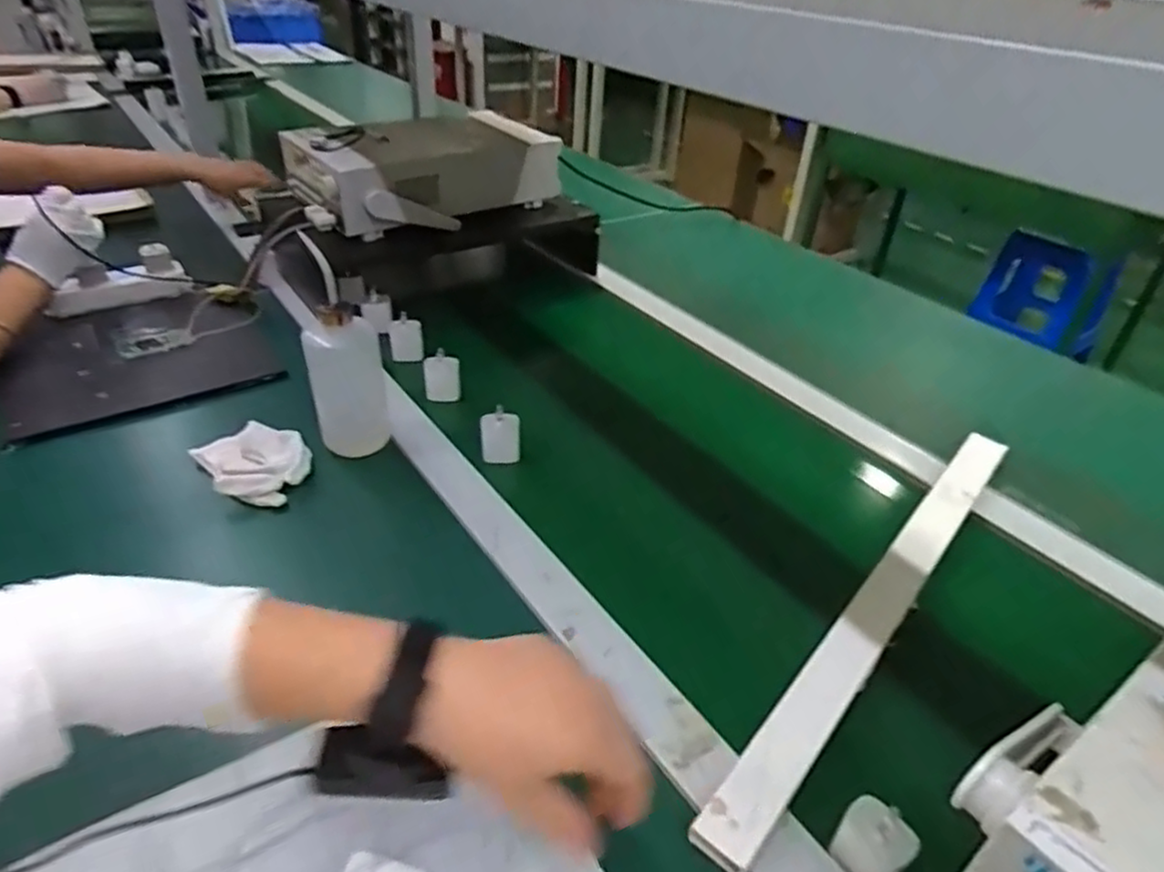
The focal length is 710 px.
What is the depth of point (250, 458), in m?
0.721
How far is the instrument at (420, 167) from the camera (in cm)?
107.2
